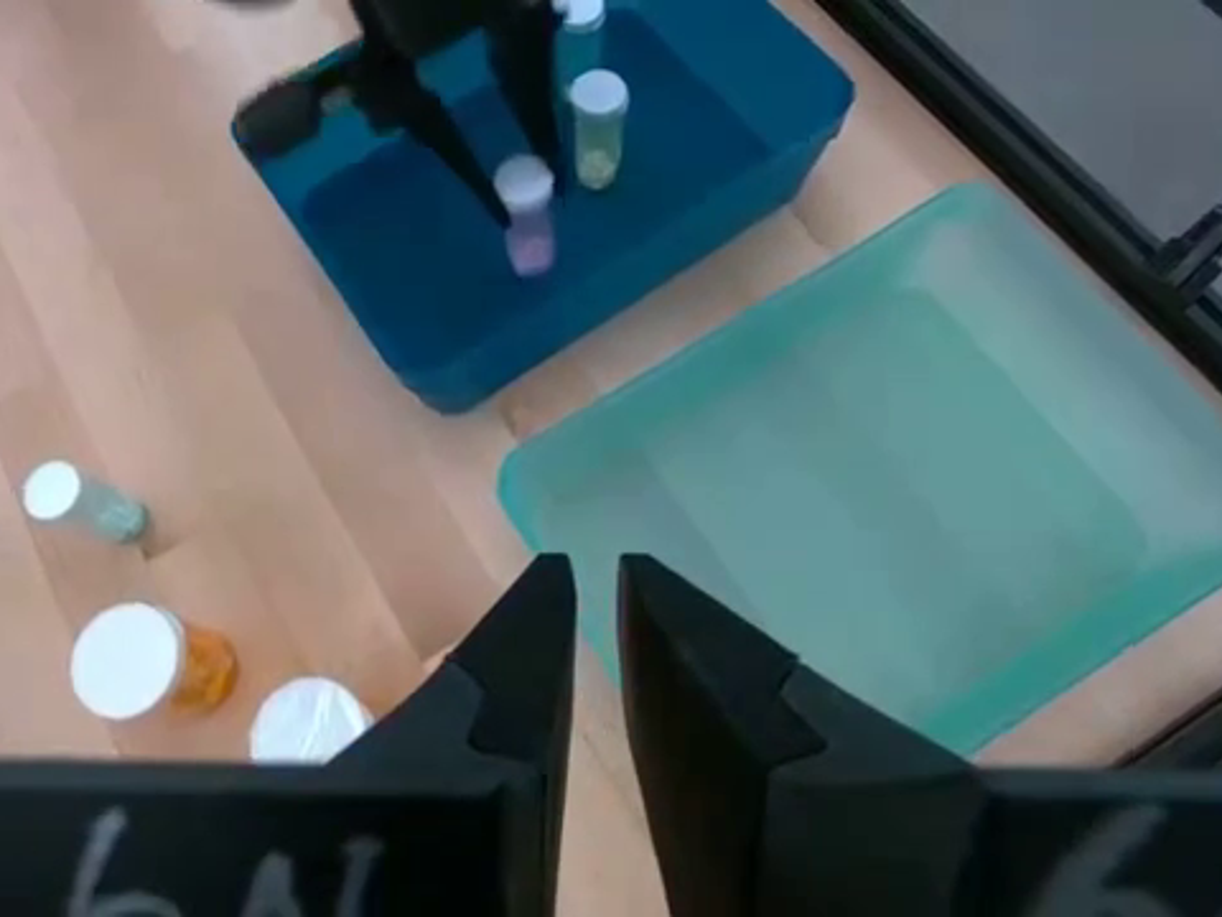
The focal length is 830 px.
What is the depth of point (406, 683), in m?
0.367
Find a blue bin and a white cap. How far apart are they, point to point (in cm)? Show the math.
Blue bin: pixel (739, 90), depth: about 44.9 cm
White cap: pixel (128, 653), depth: about 31.7 cm
Offset in the image plane: about 38.7 cm
Depth offset = 44.9 - 31.7 = 13.2 cm
Distance = sqrt(offset in the image plane^2 + depth offset^2) = sqrt(38.7^2 + 13.2^2) = 40.9 cm
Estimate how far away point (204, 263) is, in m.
0.458
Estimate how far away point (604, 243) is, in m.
0.439
